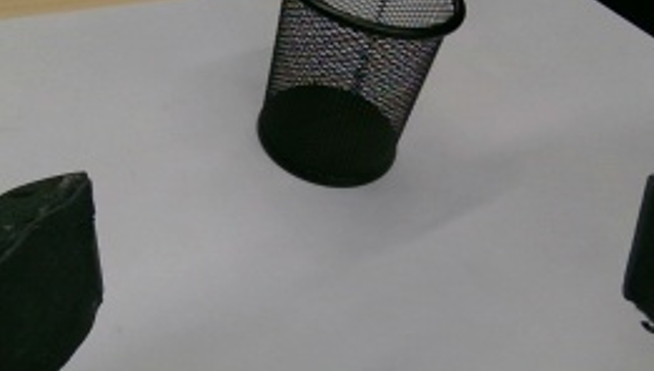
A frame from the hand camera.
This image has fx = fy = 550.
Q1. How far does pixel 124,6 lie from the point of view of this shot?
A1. 37.4 centimetres

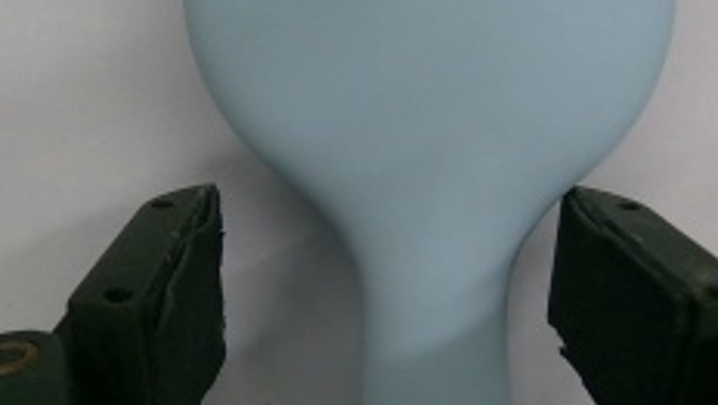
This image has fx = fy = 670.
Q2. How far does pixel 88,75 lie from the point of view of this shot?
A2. 12.7 centimetres

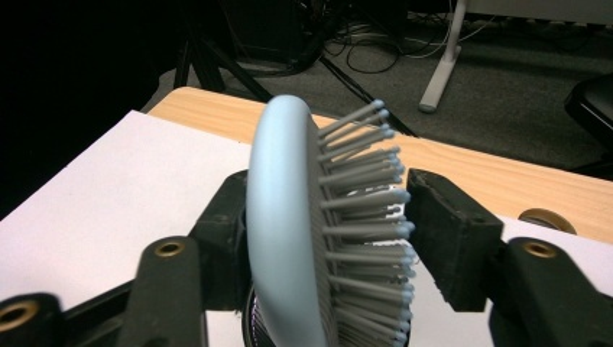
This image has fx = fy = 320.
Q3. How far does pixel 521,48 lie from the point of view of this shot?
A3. 152.9 centimetres

